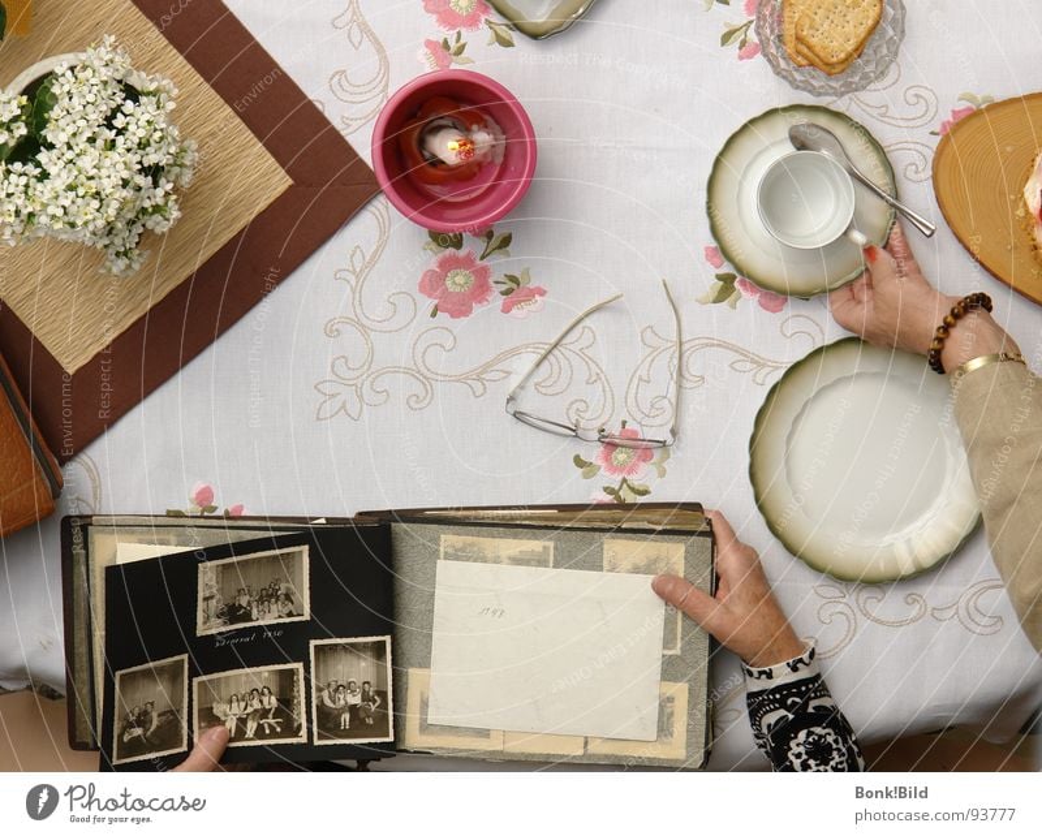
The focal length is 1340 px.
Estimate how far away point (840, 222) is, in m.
1.031
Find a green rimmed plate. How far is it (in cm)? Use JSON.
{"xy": [861, 465], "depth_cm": 105.4}
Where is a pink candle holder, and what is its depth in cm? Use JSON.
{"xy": [439, 180], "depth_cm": 102.7}
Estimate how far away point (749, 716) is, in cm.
104.6
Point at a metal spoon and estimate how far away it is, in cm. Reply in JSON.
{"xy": [839, 154], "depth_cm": 104.3}
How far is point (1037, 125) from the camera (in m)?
1.050
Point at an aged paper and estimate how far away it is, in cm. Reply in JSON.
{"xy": [545, 651], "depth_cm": 104.3}
